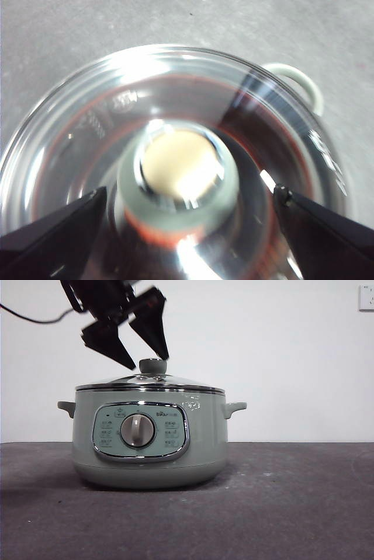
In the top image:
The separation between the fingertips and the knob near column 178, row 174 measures 1 centimeter.
